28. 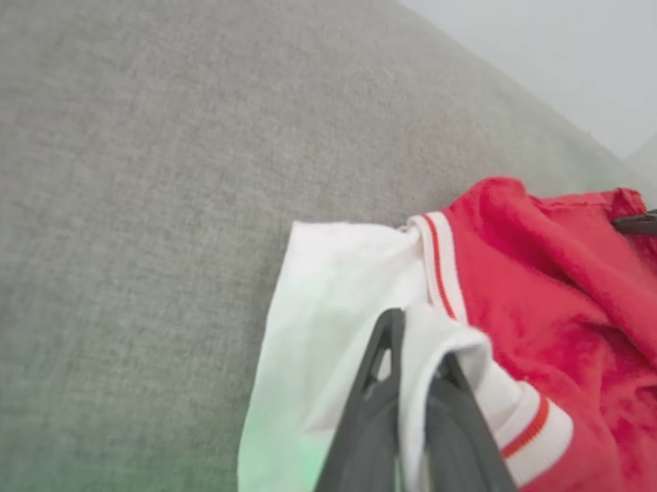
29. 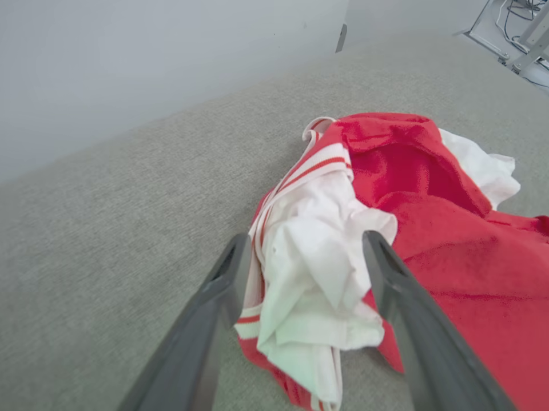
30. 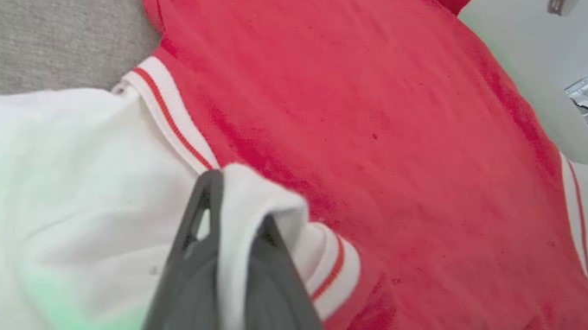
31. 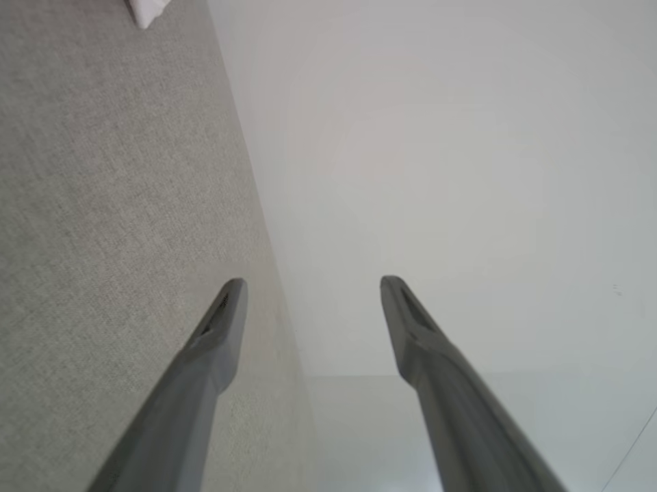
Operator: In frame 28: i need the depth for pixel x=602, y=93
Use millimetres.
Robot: 597
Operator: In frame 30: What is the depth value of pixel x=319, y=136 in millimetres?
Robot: 207
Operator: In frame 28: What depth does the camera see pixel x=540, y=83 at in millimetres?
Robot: 589
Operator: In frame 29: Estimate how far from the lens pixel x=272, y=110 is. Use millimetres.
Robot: 290
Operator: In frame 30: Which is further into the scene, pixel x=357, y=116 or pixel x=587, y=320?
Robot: pixel x=587, y=320
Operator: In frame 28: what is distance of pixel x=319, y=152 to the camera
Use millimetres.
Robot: 180
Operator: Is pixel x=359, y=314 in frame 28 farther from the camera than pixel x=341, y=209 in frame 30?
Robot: No
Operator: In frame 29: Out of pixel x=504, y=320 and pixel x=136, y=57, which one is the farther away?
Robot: pixel x=136, y=57
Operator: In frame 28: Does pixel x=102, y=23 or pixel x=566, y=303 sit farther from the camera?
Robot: pixel x=566, y=303
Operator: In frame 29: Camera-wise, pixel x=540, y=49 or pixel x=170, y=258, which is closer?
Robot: pixel x=170, y=258
